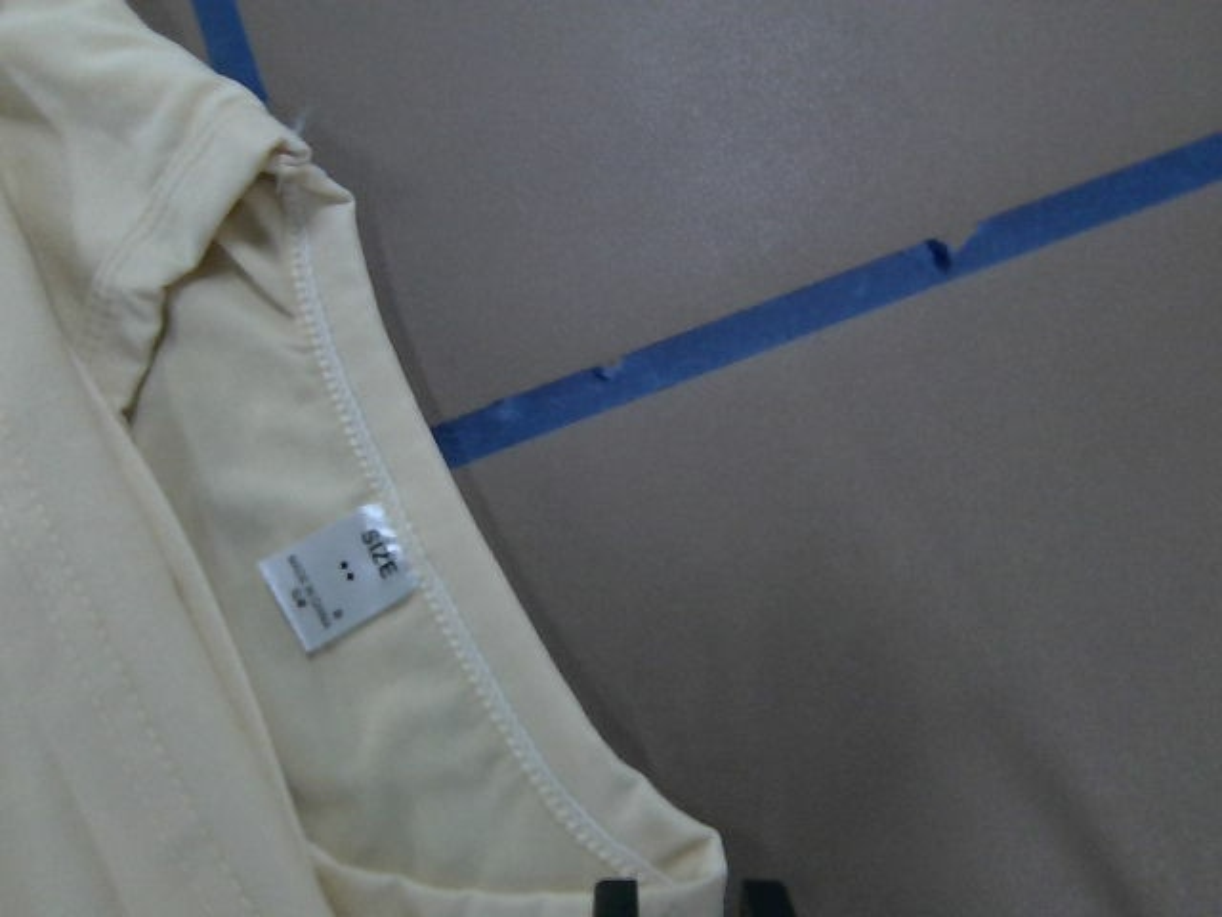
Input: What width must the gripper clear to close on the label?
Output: Approximately 2.7 cm
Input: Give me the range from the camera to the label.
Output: Approximately 17.8 cm
